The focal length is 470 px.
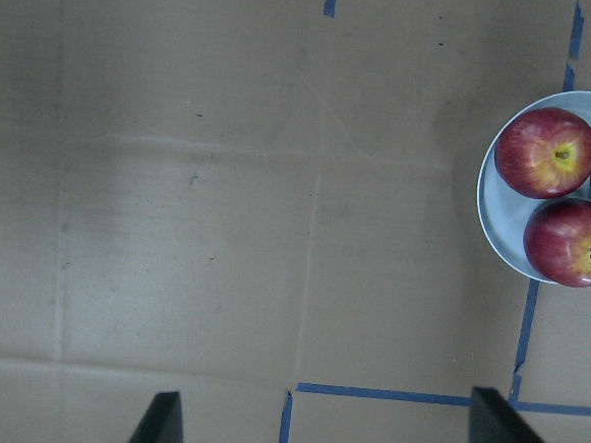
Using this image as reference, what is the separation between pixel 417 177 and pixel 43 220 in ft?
1.226

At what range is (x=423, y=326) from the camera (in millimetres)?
488

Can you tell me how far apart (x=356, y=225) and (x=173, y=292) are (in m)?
0.198

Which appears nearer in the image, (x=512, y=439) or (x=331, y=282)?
(x=512, y=439)

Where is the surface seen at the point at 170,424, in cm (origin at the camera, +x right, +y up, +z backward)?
(-3.5, -5.7, -13.1)

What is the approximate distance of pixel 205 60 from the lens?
452 millimetres

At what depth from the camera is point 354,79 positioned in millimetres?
457

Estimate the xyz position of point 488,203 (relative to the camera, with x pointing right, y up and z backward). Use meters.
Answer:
(0.187, 0.017, -0.462)

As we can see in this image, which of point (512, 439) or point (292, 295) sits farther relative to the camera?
point (292, 295)

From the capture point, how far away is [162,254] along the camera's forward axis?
0.474 m

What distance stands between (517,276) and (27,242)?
495 mm

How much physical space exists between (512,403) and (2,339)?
53.9 cm

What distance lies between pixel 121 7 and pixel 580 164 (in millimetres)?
433

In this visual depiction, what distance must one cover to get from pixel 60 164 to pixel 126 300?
15.0 cm

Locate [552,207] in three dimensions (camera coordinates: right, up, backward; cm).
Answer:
(23.8, 1.3, -44.1)

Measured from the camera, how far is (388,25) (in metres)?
0.451

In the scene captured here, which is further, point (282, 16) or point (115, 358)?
point (115, 358)

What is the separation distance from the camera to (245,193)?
1.536 feet

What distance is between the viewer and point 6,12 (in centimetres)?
44.3

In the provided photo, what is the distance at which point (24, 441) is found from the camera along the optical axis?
0.497 m

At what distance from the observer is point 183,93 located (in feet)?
1.493
